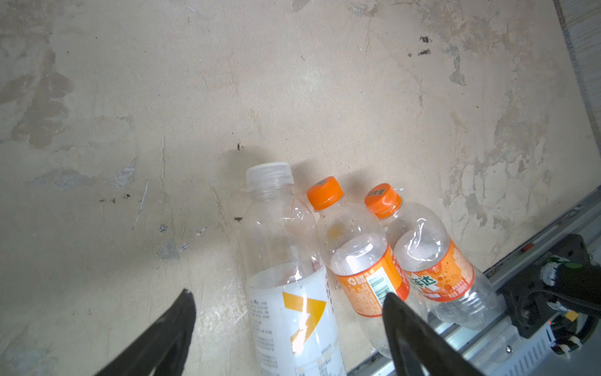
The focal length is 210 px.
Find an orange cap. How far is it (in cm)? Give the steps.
Location: (382, 200)
Edge pixels: (372, 189), (393, 212)
Size in the image = sqrt((393 - 372)**2 + (212 - 189)**2) = 31 px
Physical size ~ 2.9 cm
Distance = focal length * physical size / size in the image = 210 * 2.9 / 31 = 19.6 cm
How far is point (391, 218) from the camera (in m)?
0.204
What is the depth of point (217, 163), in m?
0.198
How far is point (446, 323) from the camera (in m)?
0.258
